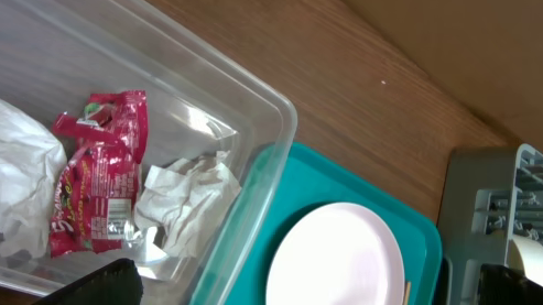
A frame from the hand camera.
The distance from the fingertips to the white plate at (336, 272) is 0.334 m.
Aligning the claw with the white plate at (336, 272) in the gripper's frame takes 0.028 m right and 0.233 m down.
